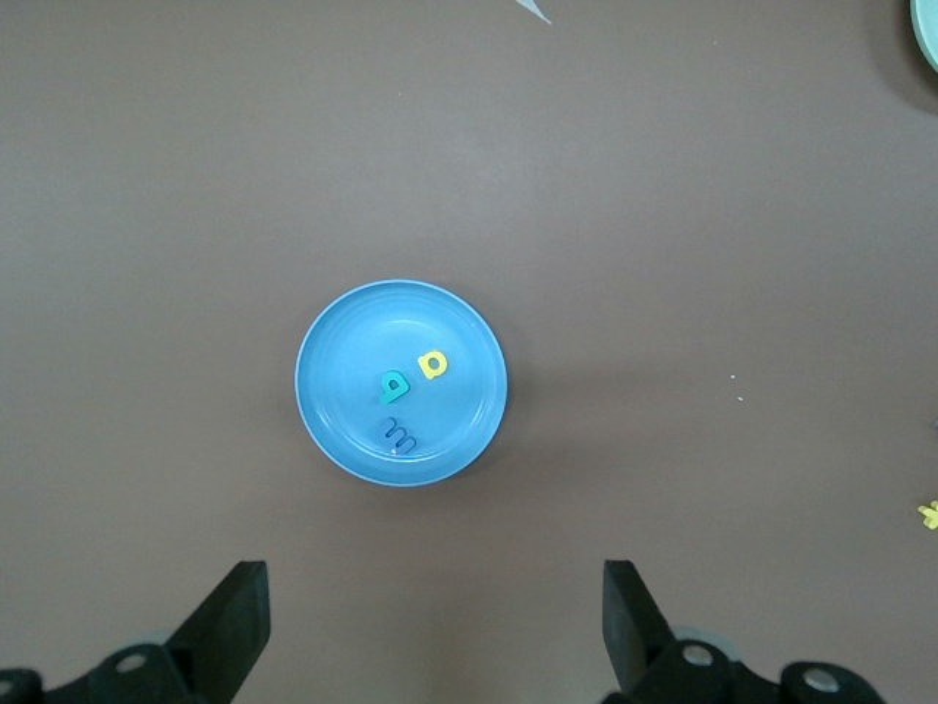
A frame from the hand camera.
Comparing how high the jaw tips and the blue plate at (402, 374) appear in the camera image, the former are lower.
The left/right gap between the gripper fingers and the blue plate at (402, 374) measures 0.059 meters to the left.
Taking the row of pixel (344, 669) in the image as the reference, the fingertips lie above it.
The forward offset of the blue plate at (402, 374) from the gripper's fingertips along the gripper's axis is 0.385 meters.
